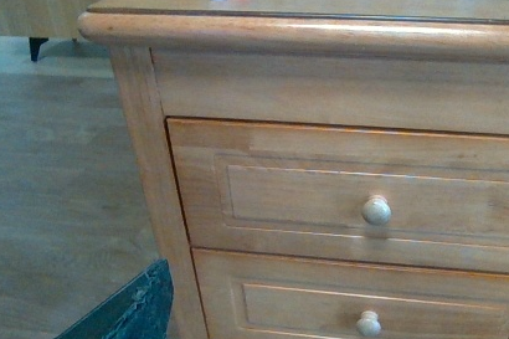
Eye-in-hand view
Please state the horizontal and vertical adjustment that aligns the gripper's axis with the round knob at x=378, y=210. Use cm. right by 3.6 centimeters and down by 18.1 centimeters
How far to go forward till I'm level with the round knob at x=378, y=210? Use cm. 27.3 centimeters
